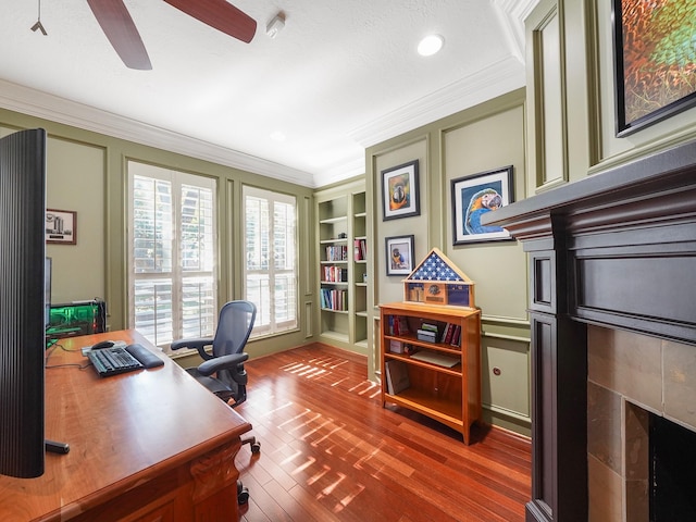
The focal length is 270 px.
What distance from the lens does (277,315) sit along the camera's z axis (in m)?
3.98

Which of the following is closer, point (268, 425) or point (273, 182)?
point (268, 425)

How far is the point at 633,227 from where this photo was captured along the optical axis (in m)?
0.77

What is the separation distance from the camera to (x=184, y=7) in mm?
1094

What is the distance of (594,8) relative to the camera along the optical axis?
975 mm

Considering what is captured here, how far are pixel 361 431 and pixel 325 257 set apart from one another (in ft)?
9.20

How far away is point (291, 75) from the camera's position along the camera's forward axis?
206cm

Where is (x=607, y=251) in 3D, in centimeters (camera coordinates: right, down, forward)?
(83, -3, 87)

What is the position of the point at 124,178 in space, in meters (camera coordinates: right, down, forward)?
(-2.25, -0.83, 2.74)

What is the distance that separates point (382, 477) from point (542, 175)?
1.88 m

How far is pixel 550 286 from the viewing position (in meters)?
1.08

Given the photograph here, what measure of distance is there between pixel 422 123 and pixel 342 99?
30.0 inches

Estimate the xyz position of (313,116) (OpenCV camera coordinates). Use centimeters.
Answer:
(-33, -141, 265)

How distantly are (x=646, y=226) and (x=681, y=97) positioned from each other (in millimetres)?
345

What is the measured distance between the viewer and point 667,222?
2.26 feet

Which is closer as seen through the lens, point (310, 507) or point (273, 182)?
point (310, 507)

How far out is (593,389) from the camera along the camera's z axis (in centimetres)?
104

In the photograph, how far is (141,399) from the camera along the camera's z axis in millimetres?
1104

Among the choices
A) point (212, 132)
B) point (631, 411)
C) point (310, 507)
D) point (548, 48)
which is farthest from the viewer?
point (212, 132)

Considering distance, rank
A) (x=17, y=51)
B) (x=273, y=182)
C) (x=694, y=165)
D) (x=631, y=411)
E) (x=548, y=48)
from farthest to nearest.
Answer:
(x=273, y=182) → (x=17, y=51) → (x=548, y=48) → (x=631, y=411) → (x=694, y=165)

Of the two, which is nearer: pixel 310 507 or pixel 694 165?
pixel 694 165

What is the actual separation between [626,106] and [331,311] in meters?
4.03

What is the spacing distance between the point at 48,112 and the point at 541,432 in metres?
4.15
